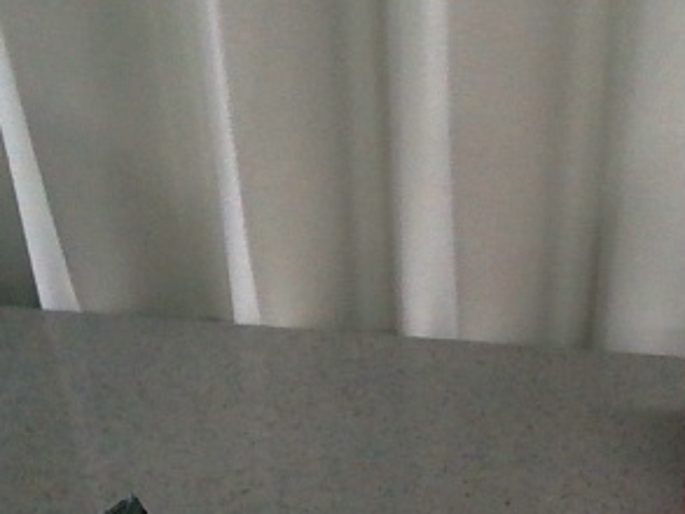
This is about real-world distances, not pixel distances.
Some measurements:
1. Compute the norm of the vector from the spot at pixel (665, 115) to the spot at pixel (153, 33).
around 37.2 centimeters
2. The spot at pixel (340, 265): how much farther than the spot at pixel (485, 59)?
around 13.7 centimeters
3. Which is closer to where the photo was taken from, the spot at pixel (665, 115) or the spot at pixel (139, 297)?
the spot at pixel (665, 115)
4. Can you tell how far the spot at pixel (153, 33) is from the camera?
around 71.1 centimeters
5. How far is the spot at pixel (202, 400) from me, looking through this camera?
around 66.2 centimeters
